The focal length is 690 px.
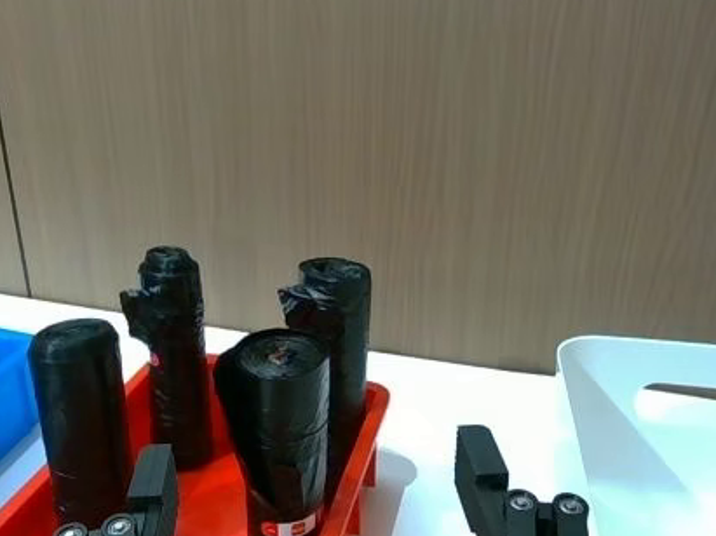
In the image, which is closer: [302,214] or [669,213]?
[669,213]

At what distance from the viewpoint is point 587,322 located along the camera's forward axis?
59.5 centimetres

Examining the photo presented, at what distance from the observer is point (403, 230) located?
0.604 metres

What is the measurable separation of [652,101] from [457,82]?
0.467 feet

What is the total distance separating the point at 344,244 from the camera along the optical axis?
62.3cm

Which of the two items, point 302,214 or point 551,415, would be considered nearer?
point 551,415

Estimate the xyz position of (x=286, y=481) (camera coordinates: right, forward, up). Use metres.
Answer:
(-0.034, 0.327, -0.101)

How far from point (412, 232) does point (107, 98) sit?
12.28 inches

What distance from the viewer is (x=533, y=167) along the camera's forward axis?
0.556 meters

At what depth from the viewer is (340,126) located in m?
0.582

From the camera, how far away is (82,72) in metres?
0.621

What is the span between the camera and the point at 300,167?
0.604m

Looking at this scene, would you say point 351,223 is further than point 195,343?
Yes

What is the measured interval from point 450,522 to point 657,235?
10.84 inches

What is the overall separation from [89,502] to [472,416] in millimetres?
314

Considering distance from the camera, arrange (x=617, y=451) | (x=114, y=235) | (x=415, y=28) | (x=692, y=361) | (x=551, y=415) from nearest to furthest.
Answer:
(x=692, y=361), (x=617, y=451), (x=415, y=28), (x=551, y=415), (x=114, y=235)

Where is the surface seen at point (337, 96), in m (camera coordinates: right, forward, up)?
(-0.018, 0.572, 0.144)

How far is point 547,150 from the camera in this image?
549mm

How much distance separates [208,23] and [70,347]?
0.353 m

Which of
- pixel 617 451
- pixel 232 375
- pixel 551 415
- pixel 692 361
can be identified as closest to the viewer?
pixel 232 375

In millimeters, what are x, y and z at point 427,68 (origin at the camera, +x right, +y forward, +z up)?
(55, 546, 159)

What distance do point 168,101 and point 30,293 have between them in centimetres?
29.3

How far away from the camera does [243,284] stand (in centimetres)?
66.7
